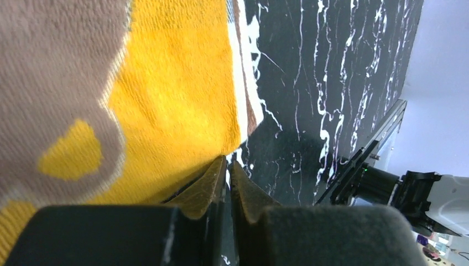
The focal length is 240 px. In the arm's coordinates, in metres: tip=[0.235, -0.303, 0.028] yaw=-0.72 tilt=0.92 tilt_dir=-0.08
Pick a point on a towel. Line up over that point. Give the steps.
Towel: at (129, 100)
Where the gripper would land: (227, 165)
Error right in the image ≈ -0.055 m
Error up in the image ≈ 0.052 m
Image right, in the arm's axes = (cos(yaw), sin(yaw)) = (cos(-0.72), sin(-0.72)) = (0.752, -0.659)
Image up, in the arm's axes = (-sin(yaw), cos(yaw)) = (0.659, 0.752)
Move = error right × image right + error up × image up = -0.055 × (0.752, -0.659) + 0.052 × (0.659, 0.752) = (-0.007, 0.075) m
New position = tip + move = (0.235, -0.303) + (-0.007, 0.075) = (0.228, -0.228) m
Distance to move = √((-0.007)² + 0.075²) = 0.075 m
Lined up to begin with (within 0.02 m)? 0.075 ≥ 0.02, so no
